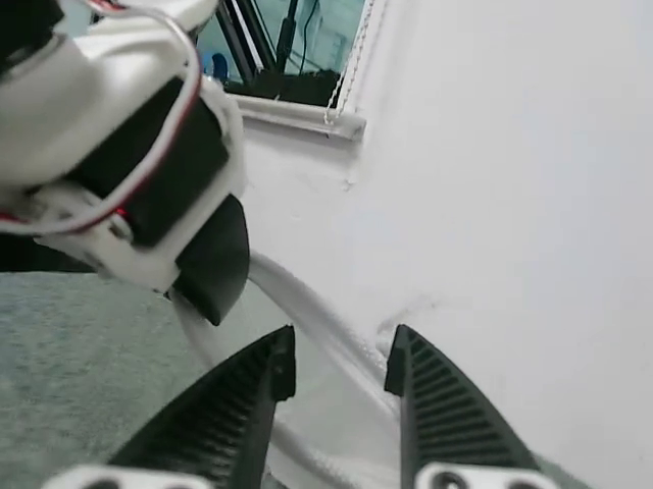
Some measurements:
does the camera sit more than 0.9 meters from the point at (x=343, y=209)
no
I want to know how far the point at (x=113, y=473) is from the camera. Use meters.
0.073
Which one is more in the foreground, the point at (x=562, y=117) or the point at (x=452, y=289)?
point at (x=562, y=117)
distance camera the point at (x=304, y=88)
Use meters.
0.735
The point at (x=543, y=203): more than 0.9 meters from the lens or not?
no
Give me the depth of the point at (x=503, y=252). Use meters.
0.462
